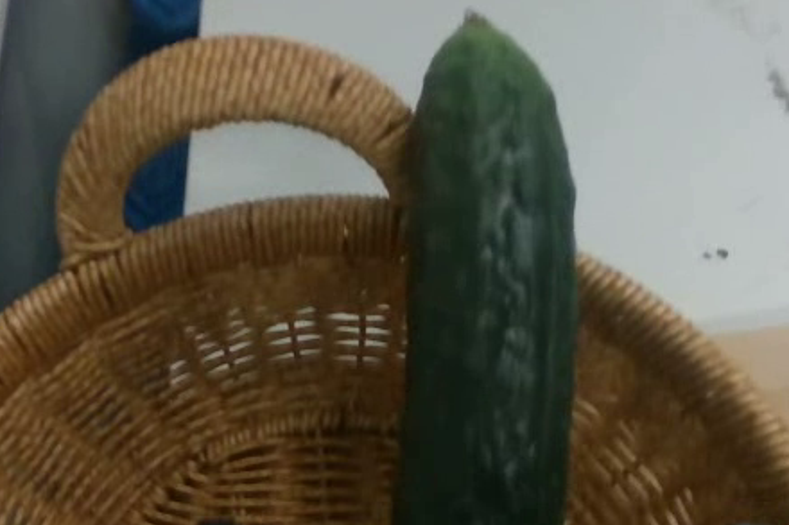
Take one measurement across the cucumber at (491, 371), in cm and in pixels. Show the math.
True size ≈ 3.7 cm
Edges: (407, 367), (573, 376)
Size in the image = √((573 − 407)² + (376 − 367)²) = 166 px
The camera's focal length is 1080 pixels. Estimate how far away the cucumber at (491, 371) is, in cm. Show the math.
Depth = focal length × true size / size in the image = 1080 × 3.7 / 166 = 24.1 cm
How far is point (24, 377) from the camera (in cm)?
32.1
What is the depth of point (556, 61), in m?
0.406
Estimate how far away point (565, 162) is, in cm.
25.2
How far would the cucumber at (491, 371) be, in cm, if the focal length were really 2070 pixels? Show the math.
Depth = focal length × true size / size in the image = 2070 × 3.7 / 166 = 46.1 cm
